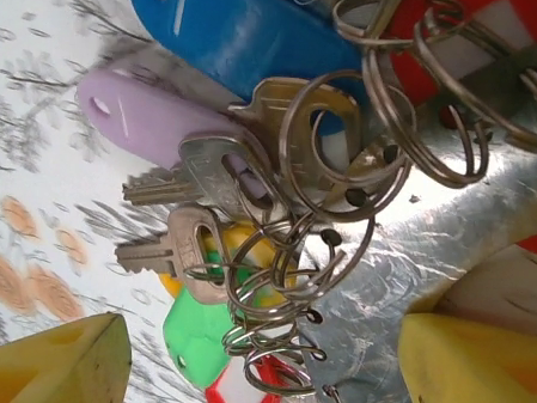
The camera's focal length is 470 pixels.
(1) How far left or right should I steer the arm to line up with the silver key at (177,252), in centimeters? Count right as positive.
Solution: -2.2
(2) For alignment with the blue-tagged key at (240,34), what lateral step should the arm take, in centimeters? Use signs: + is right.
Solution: -0.5
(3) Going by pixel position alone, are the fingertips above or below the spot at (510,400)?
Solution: above
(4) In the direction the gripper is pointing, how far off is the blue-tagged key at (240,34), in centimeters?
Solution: 1.0
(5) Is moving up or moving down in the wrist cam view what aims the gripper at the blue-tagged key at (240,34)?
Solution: up
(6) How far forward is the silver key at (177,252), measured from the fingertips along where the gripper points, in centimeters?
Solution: 2.3
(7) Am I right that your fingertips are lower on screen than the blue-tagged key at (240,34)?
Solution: yes
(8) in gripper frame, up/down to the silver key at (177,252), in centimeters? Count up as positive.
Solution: 0.2
